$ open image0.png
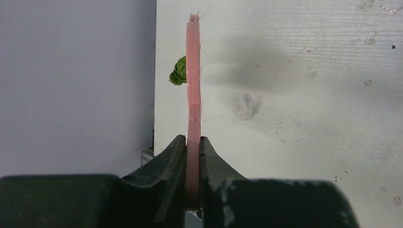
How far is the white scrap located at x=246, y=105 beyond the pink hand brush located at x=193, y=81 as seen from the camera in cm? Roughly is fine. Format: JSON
{"estimate_cm": 19}
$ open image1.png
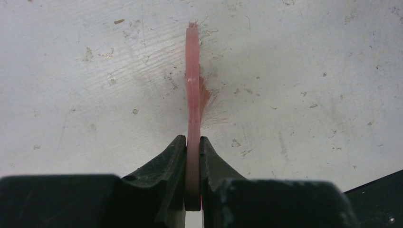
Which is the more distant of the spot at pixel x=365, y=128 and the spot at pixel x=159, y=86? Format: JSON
{"estimate": "spot at pixel x=365, y=128"}
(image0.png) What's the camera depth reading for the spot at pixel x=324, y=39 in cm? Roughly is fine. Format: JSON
{"estimate_cm": 25}
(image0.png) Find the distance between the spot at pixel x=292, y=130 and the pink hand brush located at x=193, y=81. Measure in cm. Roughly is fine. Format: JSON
{"estimate_cm": 21}
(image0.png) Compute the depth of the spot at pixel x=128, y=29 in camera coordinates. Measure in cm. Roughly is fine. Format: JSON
{"estimate_cm": 42}
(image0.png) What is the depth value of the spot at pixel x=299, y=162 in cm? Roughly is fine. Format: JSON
{"estimate_cm": 30}
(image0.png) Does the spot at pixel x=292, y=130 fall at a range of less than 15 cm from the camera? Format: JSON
{"estimate": false}
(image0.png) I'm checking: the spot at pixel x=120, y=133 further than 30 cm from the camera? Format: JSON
{"estimate": true}
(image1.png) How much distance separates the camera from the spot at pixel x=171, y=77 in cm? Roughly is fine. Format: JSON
{"estimate_cm": 26}
